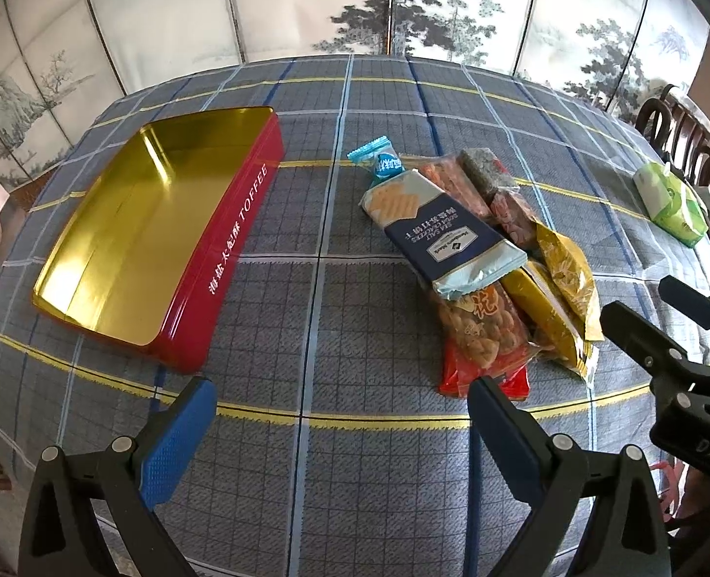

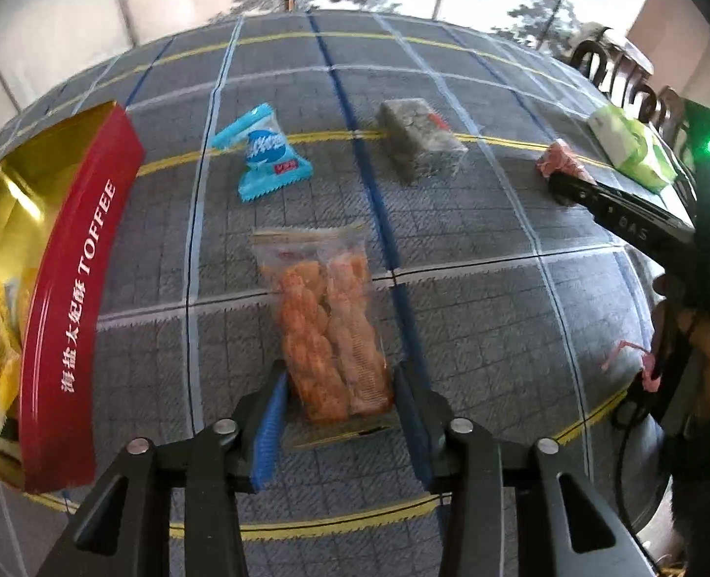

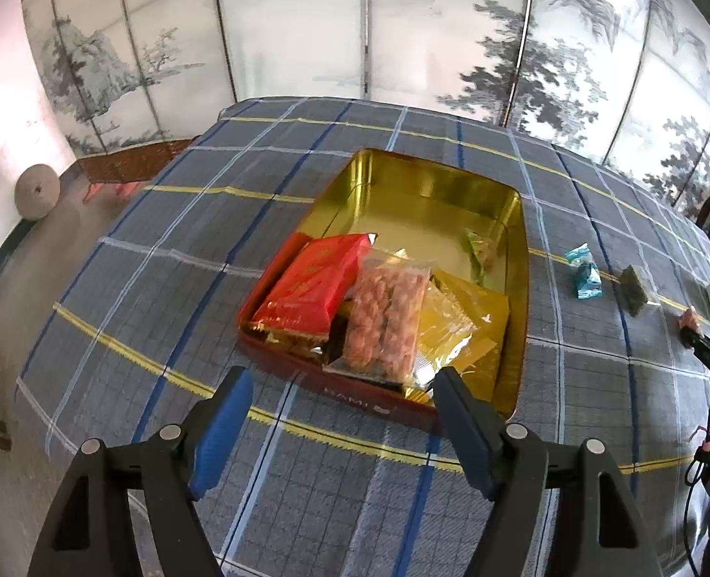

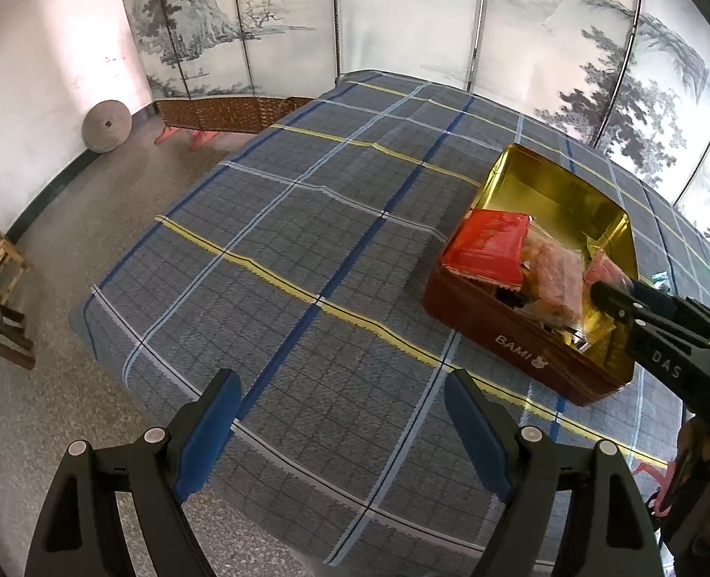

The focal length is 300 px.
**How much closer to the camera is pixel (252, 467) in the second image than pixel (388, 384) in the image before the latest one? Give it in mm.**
97

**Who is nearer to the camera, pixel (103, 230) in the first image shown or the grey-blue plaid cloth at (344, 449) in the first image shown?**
grey-blue plaid cloth at (344, 449) in the first image shown

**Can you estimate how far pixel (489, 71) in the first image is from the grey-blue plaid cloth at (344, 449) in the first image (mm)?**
638

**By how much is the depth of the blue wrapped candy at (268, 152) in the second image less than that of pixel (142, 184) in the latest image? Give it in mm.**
1240

